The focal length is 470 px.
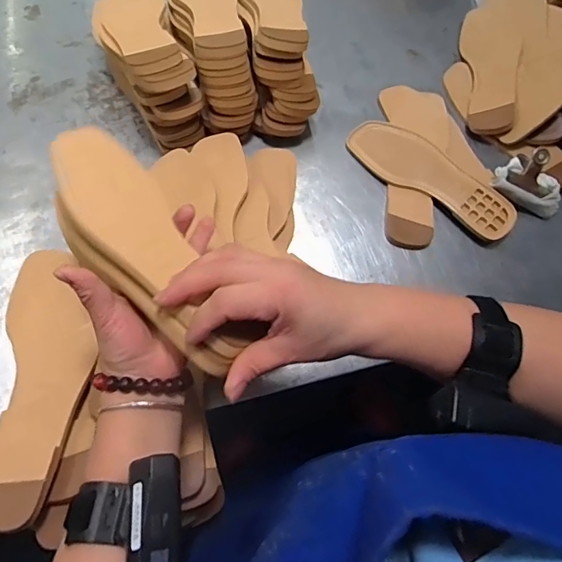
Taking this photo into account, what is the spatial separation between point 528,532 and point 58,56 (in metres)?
0.71

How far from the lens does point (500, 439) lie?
30.1cm

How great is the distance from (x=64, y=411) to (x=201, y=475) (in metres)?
0.14

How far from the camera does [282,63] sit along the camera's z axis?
21.57 inches

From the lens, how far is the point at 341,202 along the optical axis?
62.6cm

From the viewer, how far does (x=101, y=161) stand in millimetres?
376

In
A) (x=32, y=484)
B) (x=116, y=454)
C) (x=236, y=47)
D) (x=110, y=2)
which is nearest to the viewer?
(x=116, y=454)

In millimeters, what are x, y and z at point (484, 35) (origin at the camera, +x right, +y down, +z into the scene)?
(299, -360, 652)

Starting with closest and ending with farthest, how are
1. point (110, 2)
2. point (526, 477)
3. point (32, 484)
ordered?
point (526, 477) → point (32, 484) → point (110, 2)

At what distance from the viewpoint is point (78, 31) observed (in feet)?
2.08

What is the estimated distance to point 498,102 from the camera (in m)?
0.62

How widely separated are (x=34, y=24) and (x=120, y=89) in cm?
16.5

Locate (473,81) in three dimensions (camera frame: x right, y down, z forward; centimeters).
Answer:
(27.7, -28.7, 64.7)

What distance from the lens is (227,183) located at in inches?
21.79

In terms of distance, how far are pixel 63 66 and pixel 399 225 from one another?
1.669 ft

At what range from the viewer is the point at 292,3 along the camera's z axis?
0.60 meters

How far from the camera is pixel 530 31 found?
613 mm

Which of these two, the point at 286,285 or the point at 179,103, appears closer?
the point at 286,285

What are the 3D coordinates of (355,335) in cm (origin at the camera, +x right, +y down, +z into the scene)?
(5.1, 3.6, 34.0)

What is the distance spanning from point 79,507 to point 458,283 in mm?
470

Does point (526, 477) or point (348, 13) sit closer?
point (526, 477)

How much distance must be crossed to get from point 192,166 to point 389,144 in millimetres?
265

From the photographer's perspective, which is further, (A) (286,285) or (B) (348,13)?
(B) (348,13)
